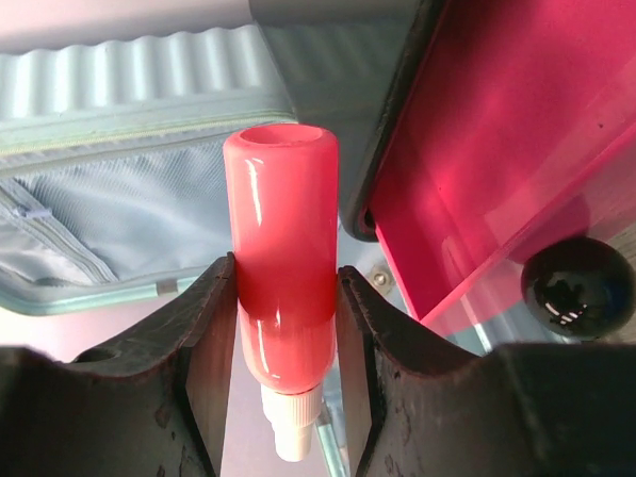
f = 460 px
> Reading the picture upward from its lower edge, which comes last, the black knob or the bottle at <279, 154>?
the bottle
> A guess about which side of the bottle at <279, 154> the black knob is on turned out correct. Which side was guessed, left or right?
right
> Which direction, right or left, would a camera pan that heads away from the black knob?
left
> If this image were a map with north pointing down, which of the bottle at <279, 154> or the black knob would lie further north?
the black knob
